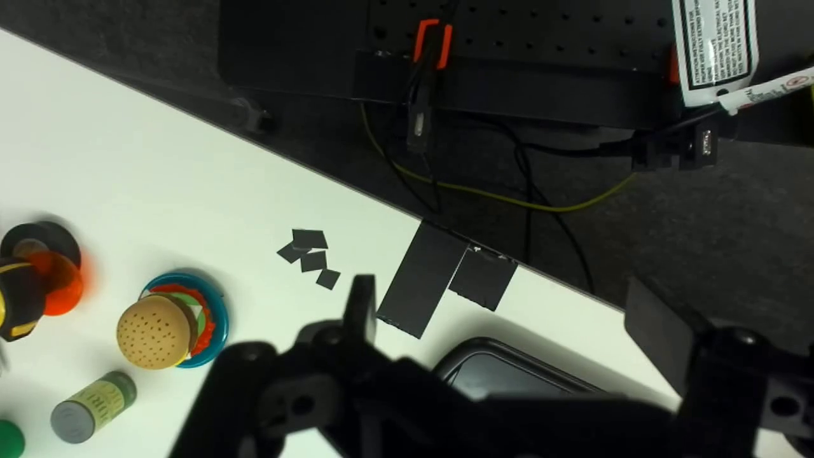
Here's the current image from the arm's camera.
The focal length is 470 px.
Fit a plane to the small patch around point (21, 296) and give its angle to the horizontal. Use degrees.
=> 83 deg
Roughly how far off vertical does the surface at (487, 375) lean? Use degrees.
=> 84 deg
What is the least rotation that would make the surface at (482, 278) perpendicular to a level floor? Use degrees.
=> 89 deg
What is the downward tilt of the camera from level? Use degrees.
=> 80 deg
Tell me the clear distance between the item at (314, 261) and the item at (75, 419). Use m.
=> 0.218 m
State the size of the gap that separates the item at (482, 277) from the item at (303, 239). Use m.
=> 0.125 m
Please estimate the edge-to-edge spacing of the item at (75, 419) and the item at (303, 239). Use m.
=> 0.226 m
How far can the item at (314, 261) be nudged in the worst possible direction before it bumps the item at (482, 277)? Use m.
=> 0.123 m
